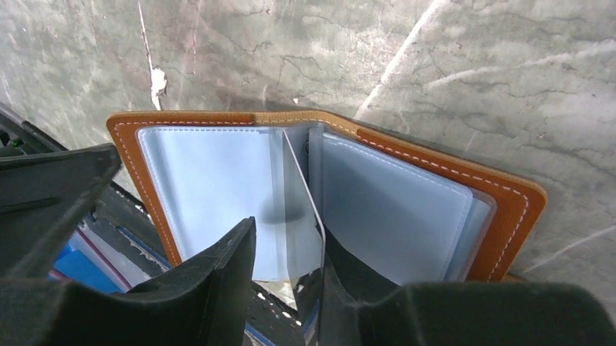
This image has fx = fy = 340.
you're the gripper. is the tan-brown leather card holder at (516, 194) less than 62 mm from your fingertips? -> No.
